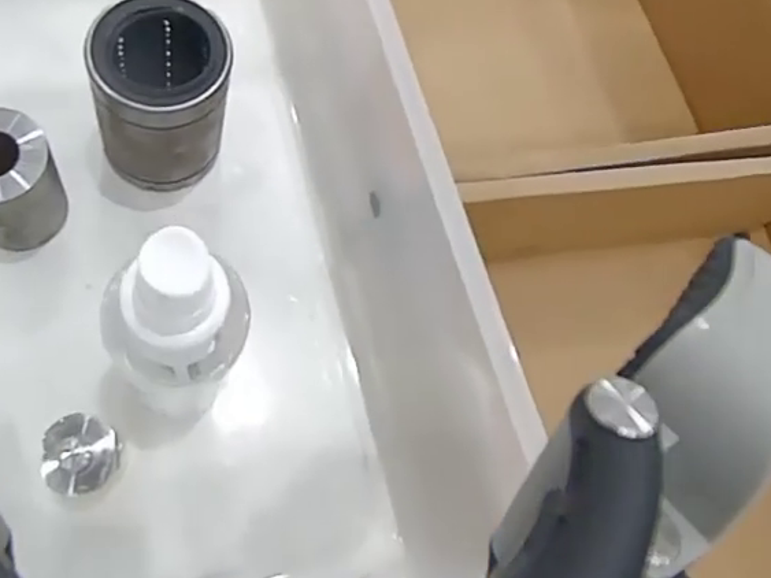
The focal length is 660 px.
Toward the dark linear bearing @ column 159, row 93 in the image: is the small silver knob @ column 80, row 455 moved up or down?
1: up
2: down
1
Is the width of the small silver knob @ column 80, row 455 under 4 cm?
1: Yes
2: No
1
